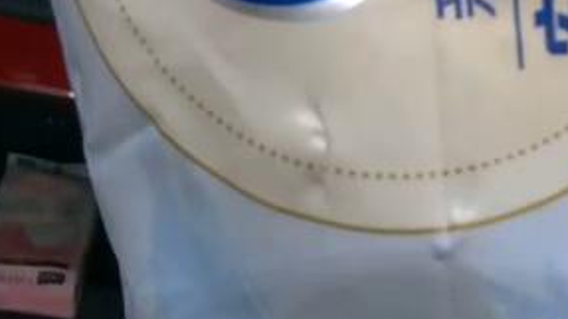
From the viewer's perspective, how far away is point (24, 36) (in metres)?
0.384

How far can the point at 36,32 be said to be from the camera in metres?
0.383

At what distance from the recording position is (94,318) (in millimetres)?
704

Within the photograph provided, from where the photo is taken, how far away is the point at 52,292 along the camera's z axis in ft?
2.258

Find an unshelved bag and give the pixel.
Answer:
(436, 250)

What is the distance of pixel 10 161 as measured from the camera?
0.810 m
